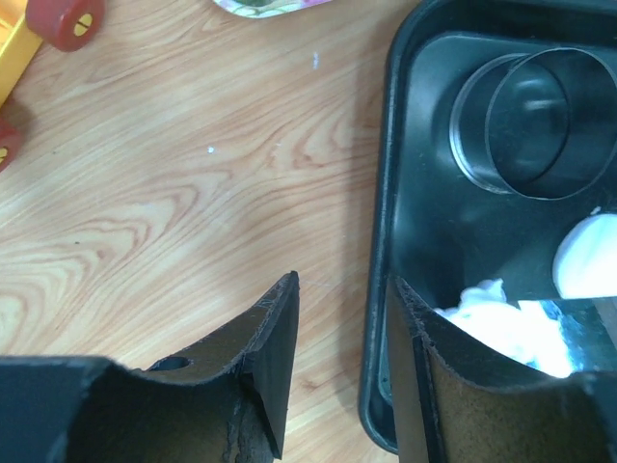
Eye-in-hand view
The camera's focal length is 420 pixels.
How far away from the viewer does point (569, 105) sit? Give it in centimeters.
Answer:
20.6 centimeters
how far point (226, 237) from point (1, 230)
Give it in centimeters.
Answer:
10.2 centimeters
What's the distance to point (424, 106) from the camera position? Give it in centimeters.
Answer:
20.4 centimeters
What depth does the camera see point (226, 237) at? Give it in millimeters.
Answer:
214 millimeters
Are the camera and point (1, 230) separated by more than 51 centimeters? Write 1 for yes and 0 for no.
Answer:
0
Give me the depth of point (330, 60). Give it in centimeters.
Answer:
19.6 centimeters
